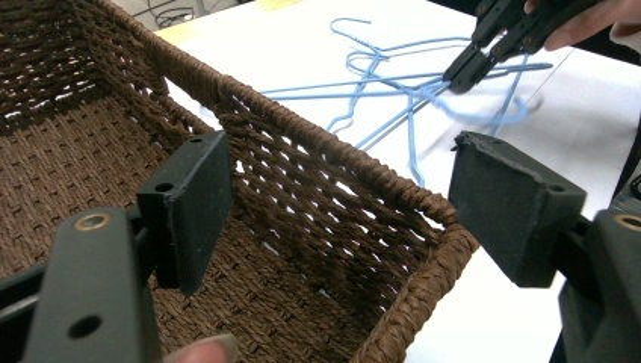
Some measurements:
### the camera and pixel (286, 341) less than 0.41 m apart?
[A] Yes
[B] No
A

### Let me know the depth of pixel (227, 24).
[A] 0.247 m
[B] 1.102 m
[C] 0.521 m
C

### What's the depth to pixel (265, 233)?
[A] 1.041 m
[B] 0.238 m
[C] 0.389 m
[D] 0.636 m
B

